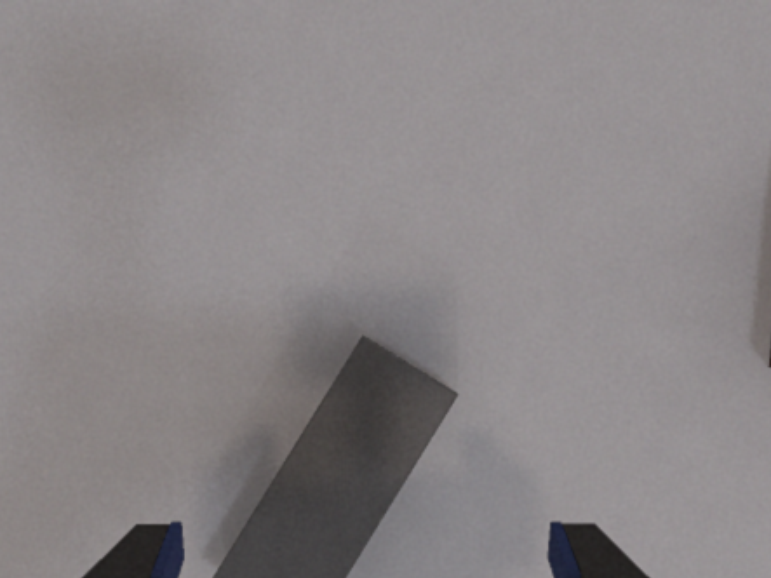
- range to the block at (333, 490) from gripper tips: 18 centimetres.
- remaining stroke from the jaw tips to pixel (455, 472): 19 centimetres.
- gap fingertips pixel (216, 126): 28 centimetres.
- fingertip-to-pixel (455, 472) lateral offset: 4 centimetres right.
